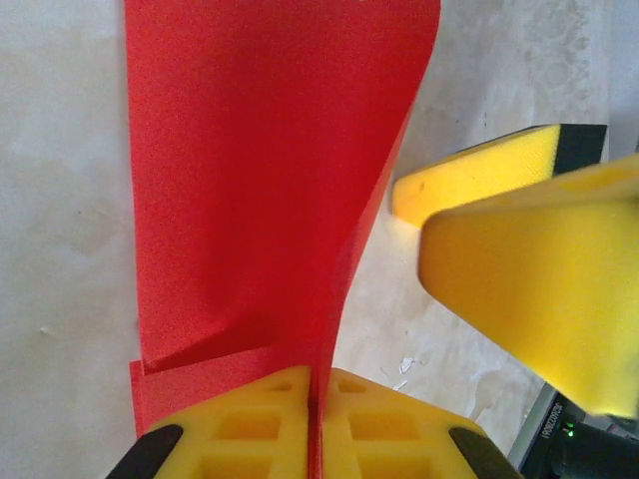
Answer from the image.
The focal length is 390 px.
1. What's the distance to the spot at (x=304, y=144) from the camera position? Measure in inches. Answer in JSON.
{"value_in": 4.6}
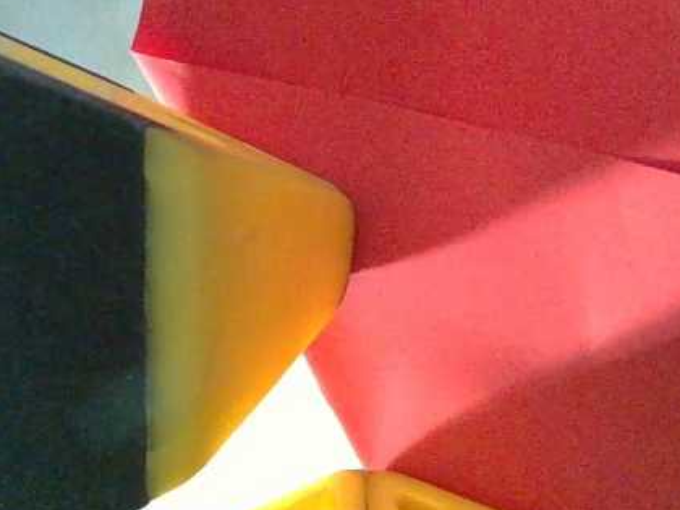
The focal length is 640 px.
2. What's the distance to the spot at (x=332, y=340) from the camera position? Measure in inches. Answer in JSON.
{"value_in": 3.5}
